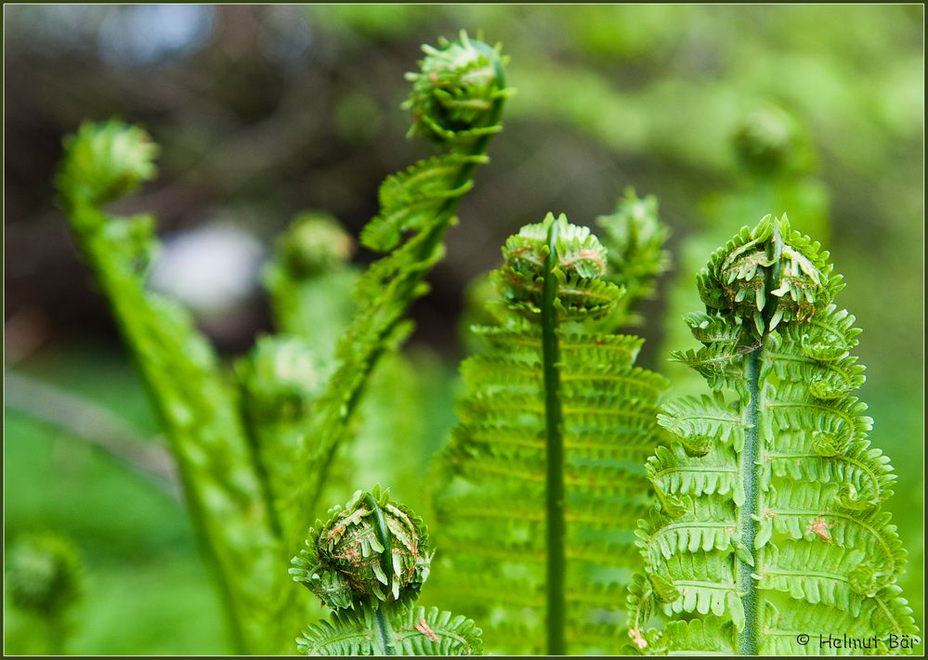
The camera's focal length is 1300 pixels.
The z-distance from the camera to pixel x=829, y=440 is 13.1 inches.
The depth at the unfurling fern frond at pixel x=176, y=377 is 20.0 inches.
In the real scene, the coiled fern bud at pixel x=364, y=553 and the unfurling fern frond at pixel x=176, y=377 are separated by 8.5 inches, point to point.
Relative to the camera, the coiled fern bud at pixel x=364, y=553 sits at a depth of 12.4 inches.
